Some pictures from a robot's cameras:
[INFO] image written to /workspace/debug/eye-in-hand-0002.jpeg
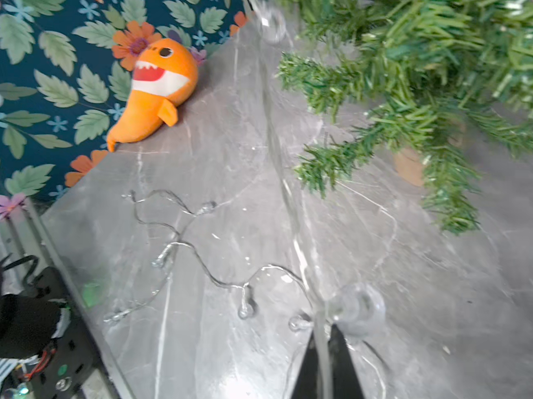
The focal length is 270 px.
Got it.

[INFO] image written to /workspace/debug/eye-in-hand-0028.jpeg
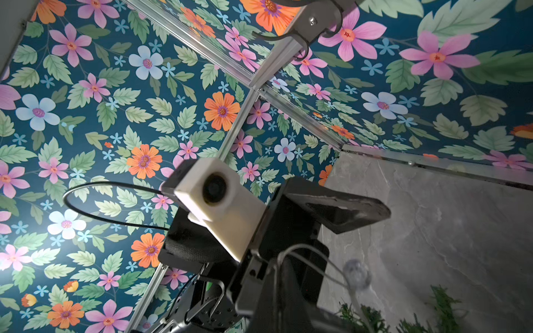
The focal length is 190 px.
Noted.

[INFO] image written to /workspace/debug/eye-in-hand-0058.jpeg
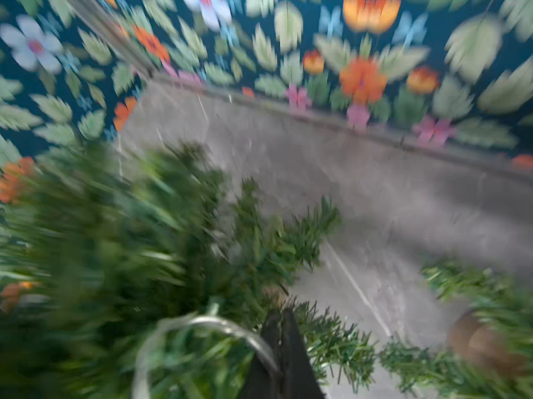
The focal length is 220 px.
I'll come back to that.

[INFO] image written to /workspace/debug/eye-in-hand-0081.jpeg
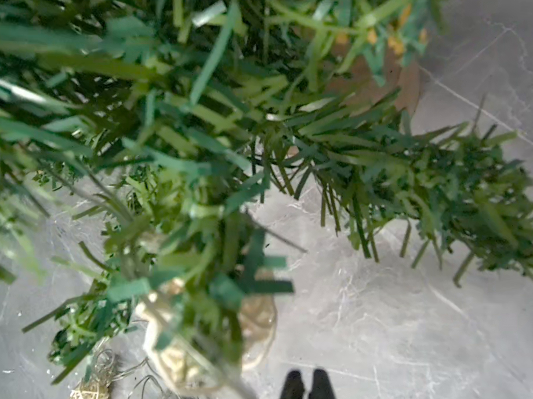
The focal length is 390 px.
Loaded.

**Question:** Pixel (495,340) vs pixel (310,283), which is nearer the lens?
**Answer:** Pixel (495,340).

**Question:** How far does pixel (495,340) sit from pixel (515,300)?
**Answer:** Approx. 2.3 centimeters.

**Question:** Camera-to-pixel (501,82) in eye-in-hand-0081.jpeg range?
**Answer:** Approx. 21.9 centimeters.

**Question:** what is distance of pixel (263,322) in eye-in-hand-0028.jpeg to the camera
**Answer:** Approx. 6.0 centimeters.

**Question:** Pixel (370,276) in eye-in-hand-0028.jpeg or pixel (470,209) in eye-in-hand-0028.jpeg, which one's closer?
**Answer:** Pixel (470,209) in eye-in-hand-0028.jpeg.

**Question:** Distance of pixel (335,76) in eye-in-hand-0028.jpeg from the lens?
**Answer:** Approx. 35.4 centimeters.

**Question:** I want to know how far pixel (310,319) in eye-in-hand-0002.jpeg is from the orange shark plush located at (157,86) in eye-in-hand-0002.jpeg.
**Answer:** Approx. 46.1 centimeters.

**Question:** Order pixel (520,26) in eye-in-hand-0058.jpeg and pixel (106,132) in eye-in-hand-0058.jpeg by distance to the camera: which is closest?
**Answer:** Pixel (520,26) in eye-in-hand-0058.jpeg.

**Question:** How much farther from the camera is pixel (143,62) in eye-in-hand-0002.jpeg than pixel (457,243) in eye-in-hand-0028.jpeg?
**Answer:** 21.1 centimeters.

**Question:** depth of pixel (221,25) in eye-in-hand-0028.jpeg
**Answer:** Approx. 40.3 centimeters.

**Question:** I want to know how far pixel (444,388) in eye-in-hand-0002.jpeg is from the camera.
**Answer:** Approx. 22.3 centimeters.

